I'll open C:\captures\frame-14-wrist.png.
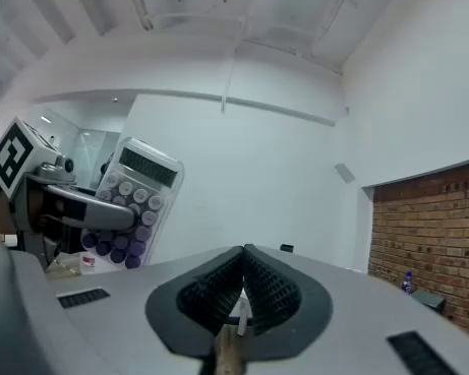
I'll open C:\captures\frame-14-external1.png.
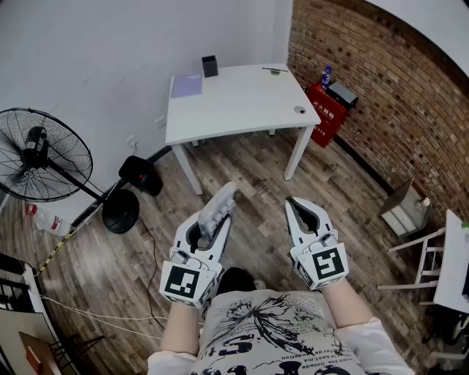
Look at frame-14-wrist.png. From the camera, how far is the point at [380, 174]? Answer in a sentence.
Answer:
Along the camera's viewing axis, the point at [380, 174] is 3.5ft out.
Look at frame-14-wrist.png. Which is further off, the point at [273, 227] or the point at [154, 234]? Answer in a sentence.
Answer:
Of the point at [273, 227] and the point at [154, 234], the camera is farther from the point at [273, 227].
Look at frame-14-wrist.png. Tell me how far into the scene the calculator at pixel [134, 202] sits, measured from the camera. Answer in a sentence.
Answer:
Looking through the camera, the calculator at pixel [134, 202] is about 0.5ft away.
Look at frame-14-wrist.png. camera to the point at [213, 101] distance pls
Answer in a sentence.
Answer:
The point at [213, 101] sits 5.1ft from the camera.
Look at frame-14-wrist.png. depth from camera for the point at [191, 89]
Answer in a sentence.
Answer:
The estimated depth of the point at [191, 89] from the camera is 4.9ft.
